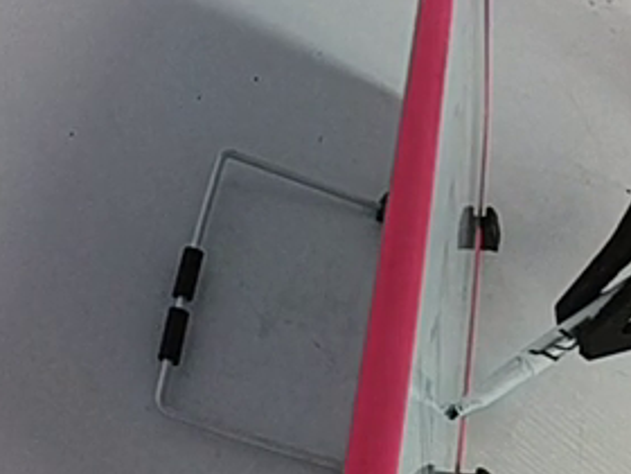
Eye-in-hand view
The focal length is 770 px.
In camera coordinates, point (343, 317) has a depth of 40.4 centimetres.
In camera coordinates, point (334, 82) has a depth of 48.7 centimetres.
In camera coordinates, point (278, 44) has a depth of 49.0 centimetres.
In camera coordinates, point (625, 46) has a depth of 61.6 centimetres.
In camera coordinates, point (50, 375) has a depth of 34.2 centimetres.
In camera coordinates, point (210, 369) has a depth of 36.8 centimetres.
